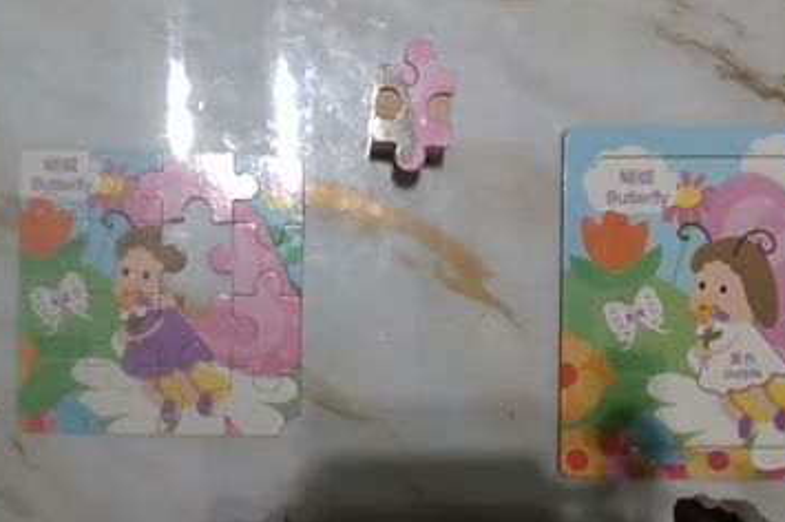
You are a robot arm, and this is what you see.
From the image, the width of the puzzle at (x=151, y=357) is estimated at 0.118 m.
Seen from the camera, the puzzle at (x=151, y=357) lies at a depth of 0.426 m.
